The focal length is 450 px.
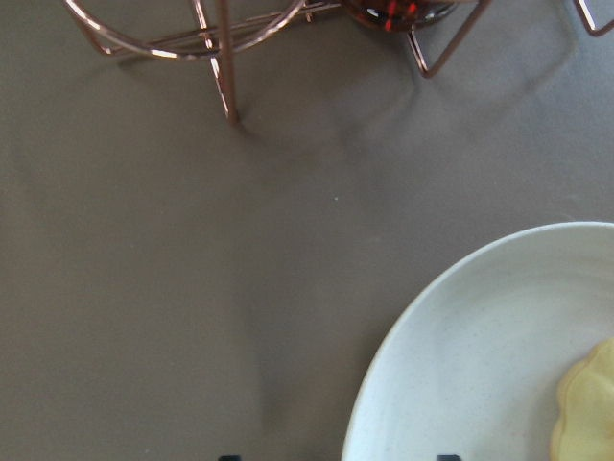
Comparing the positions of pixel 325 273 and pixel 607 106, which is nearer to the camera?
pixel 325 273

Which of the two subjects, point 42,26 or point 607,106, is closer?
point 42,26

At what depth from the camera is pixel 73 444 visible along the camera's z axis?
0.166 meters

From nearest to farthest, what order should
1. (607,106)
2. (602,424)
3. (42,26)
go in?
1. (602,424)
2. (42,26)
3. (607,106)

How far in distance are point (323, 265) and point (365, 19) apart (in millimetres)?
108

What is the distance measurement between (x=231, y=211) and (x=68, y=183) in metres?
0.066

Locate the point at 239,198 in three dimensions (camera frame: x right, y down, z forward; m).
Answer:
(-0.029, -0.015, 0.187)

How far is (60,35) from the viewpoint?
18.9 centimetres

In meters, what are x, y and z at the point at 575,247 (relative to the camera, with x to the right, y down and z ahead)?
(0.115, 0.006, 0.192)

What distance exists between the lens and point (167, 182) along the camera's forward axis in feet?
0.606

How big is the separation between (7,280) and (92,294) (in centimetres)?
3.3

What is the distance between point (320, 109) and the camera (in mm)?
197

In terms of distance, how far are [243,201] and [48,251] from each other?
79 mm

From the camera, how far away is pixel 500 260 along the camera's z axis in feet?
0.607

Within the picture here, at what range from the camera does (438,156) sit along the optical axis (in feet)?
0.653

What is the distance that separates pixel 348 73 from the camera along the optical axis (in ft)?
0.658

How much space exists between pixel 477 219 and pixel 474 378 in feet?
0.222

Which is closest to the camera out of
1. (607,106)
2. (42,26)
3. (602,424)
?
(602,424)

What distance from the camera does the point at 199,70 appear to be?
7.61 inches

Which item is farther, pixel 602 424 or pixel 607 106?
pixel 607 106

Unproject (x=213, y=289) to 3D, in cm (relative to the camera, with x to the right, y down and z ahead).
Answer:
(-3.8, 2.3, 18.0)

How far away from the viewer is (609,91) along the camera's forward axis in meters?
0.214

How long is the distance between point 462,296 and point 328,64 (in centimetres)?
11.6
